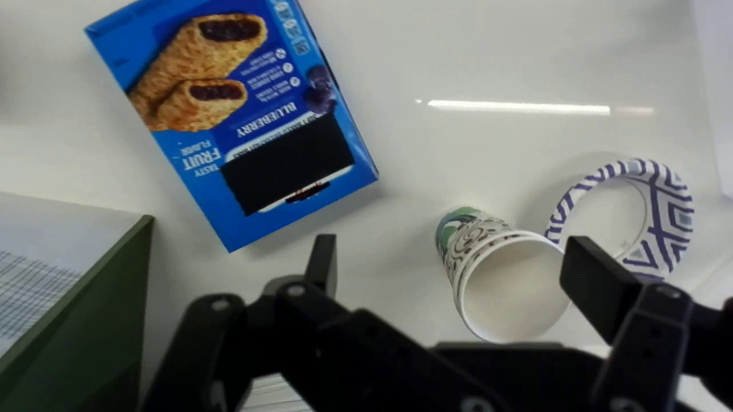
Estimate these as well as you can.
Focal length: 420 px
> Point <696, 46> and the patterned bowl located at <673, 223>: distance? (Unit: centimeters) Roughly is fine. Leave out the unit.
17
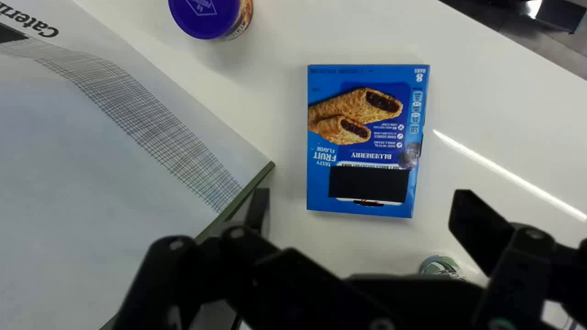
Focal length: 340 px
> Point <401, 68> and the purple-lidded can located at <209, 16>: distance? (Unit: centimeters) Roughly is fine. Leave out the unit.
23
